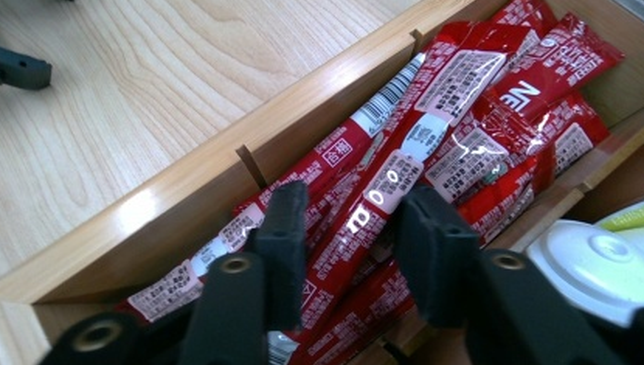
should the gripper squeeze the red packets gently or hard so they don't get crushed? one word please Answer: gently
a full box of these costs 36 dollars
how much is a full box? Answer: a full box costs 36 dollars.
Compare the depth of the white round-lidded container at pixel x=593, y=260 and the spot at x=613, y=47; which is closer to the camera? Answer in JSON. Answer: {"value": "white round-lidded container at pixel x=593, y=260"}
Determine whether the spot at x=457, y=70 is located at a distance greater than 17 cm from the camera. Answer in JSON. Answer: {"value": false}
From the camera, how far is the spot at x=515, y=225? I need it in cm. Answer in JSON. Answer: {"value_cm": 11}
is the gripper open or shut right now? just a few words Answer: open, jaws apart
What's the length of the vector from the spot at x=457, y=70 to the white round-lidded container at pixel x=593, y=260? I need it in cm. Answer in JSON. Answer: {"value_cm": 6}
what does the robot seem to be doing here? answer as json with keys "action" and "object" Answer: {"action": "picking up or placing", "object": "long red packet"}
